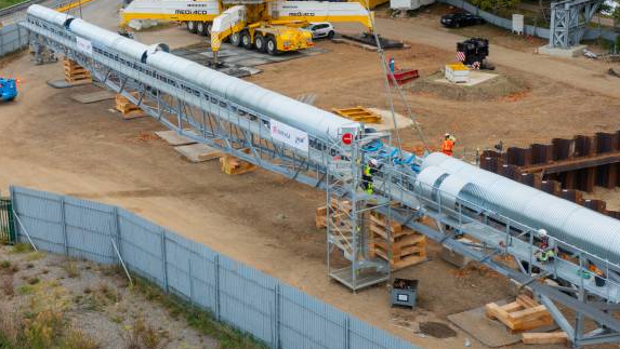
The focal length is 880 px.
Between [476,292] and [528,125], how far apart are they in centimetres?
1691

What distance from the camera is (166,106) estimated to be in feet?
112

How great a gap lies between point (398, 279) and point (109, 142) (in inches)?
694

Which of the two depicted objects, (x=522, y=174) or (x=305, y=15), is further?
(x=305, y=15)

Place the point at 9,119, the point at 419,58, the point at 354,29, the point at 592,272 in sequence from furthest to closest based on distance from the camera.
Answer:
the point at 354,29
the point at 419,58
the point at 9,119
the point at 592,272

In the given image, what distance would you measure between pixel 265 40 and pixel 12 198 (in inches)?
1133

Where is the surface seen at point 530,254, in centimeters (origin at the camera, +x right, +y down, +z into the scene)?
(489, 177, 1960)

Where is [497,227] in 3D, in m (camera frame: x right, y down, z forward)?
(4.43, 1.25, 20.93)

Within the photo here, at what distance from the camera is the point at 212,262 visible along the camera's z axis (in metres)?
21.4

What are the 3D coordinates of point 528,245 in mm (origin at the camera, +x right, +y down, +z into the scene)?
(4901, 1595, 19846)

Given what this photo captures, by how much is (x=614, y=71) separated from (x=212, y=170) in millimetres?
25924

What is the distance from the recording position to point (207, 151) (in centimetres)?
3546

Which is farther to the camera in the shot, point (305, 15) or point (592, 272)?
point (305, 15)

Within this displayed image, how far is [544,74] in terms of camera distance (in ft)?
160

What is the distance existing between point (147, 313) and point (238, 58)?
3151 cm

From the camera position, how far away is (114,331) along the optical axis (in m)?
21.4

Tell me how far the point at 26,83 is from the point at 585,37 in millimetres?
34716

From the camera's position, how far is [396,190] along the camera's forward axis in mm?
22808

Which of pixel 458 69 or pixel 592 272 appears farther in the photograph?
pixel 458 69

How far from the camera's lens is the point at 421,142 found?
121 feet

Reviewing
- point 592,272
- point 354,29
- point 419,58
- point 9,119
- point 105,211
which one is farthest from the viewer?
point 354,29

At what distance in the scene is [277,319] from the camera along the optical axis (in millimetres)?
19934

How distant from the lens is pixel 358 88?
45670mm
